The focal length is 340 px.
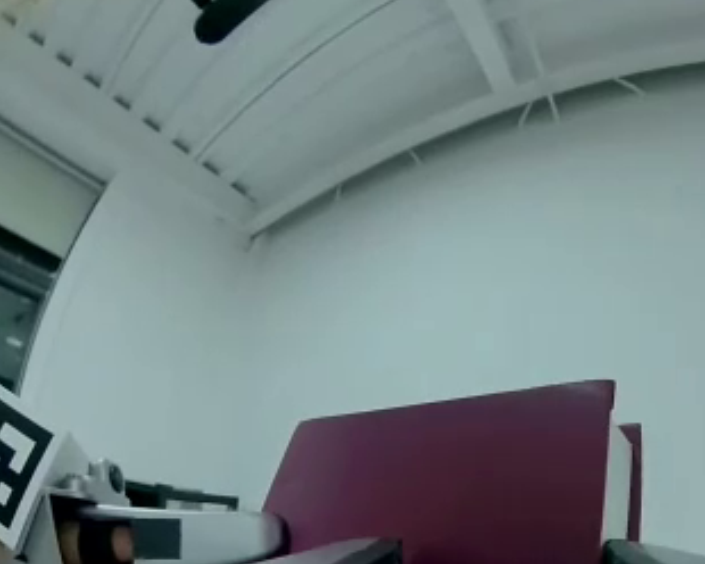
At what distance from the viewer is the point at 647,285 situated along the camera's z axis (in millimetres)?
733

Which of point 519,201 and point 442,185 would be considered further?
point 442,185

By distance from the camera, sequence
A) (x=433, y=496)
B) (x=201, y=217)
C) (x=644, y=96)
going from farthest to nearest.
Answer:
1. (x=201, y=217)
2. (x=644, y=96)
3. (x=433, y=496)

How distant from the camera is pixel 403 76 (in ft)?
5.610

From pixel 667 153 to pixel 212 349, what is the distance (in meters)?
2.547

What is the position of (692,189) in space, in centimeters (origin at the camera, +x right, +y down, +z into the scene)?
(102.2, -38.8, 76.4)

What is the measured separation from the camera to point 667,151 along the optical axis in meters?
0.900

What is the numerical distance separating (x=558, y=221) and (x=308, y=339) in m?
1.250

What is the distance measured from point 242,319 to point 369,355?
4.354 feet

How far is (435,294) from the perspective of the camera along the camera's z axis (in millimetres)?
1297

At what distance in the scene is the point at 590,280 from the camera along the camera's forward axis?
0.873 m

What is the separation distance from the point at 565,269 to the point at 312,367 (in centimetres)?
116.8

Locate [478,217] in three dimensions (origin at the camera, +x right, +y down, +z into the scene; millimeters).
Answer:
(485, -278, 1354)

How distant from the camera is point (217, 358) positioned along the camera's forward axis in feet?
7.449

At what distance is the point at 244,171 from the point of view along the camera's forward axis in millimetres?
2540

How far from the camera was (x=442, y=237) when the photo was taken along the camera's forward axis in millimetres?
1438

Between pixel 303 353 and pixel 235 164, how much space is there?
1468 mm

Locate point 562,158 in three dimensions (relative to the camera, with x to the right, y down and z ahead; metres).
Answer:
(0.783, -0.550, 1.221)

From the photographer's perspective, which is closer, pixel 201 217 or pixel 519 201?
pixel 519 201

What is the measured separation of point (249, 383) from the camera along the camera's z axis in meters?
2.013

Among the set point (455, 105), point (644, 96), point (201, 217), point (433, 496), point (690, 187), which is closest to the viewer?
point (433, 496)

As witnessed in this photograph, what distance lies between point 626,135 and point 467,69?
2.696 ft
